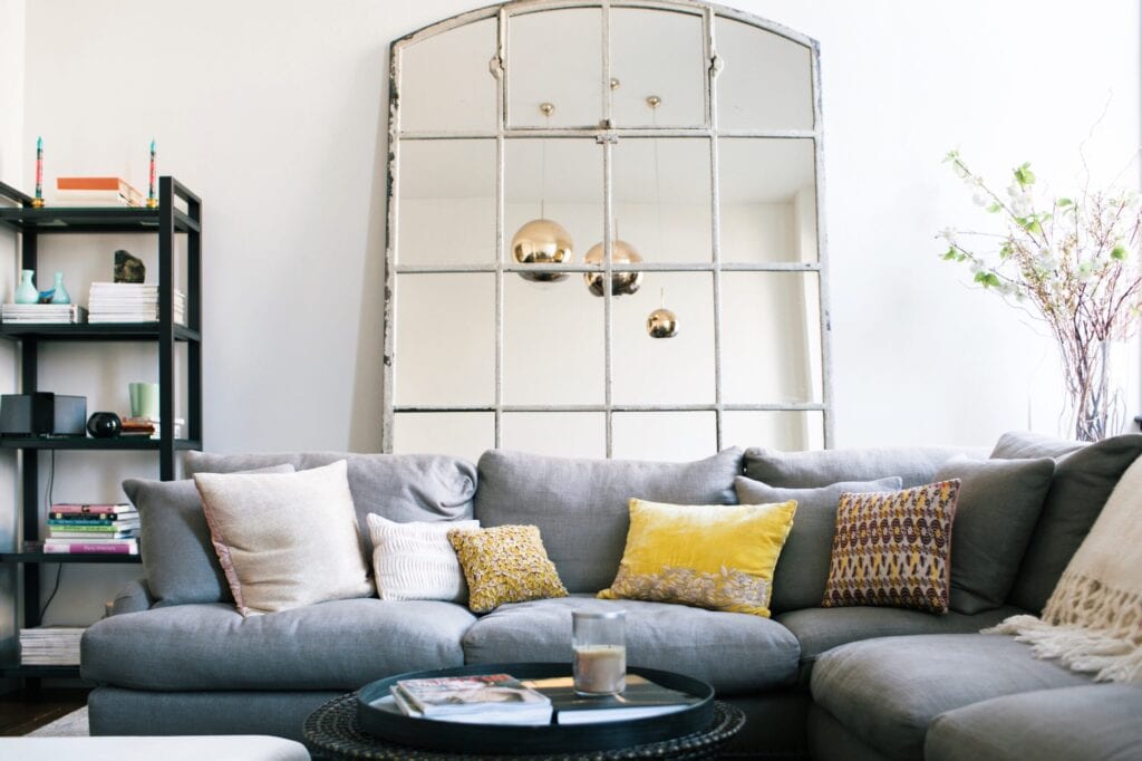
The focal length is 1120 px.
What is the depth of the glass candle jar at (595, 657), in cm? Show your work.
Endpoints: (599, 609), (599, 695)
True span ≈ 15.0 cm
Span in pixels = 695 − 609 = 86 px
Distance = focal length × true span ÷ span in pixels = 1120 × 15.0 ÷ 86 = 195.3 cm
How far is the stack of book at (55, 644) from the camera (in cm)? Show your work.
Endpoints: (19, 646), (80, 646)
True span ≈ 21.8 cm
Span in pixels = 80 − 19 = 61 px
Distance = focal length × true span ÷ span in pixels = 1120 × 21.8 ÷ 61 = 400.3 cm
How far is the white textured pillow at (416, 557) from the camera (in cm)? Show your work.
Endpoints: (367, 527), (480, 527)
True span ≈ 32.0 cm
Span in pixels = 480 − 367 = 113 px
Distance = focal length × true span ÷ span in pixels = 1120 × 32.0 ÷ 113 = 317.2 cm
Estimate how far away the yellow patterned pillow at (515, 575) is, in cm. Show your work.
Endpoints: (465, 585), (555, 565)
True span ≈ 26.1 cm
Span in pixels = √((555 − 465)² + (585 − 565)²) = 92 px
Distance = focal length × true span ÷ span in pixels = 1120 × 26.1 ÷ 92 = 317.7 cm
